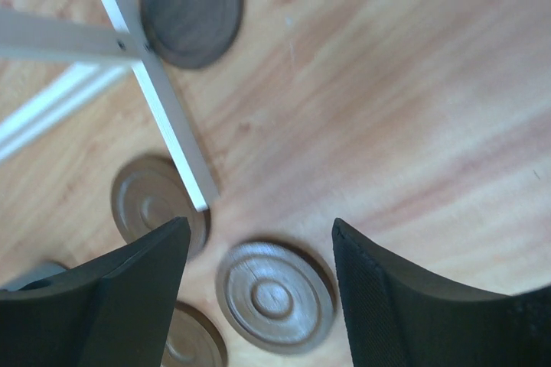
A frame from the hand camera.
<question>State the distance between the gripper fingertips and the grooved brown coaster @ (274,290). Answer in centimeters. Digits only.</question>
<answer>15.2</answer>
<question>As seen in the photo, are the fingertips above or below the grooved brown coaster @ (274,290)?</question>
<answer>above</answer>
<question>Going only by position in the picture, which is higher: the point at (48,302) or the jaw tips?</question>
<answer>the jaw tips</answer>
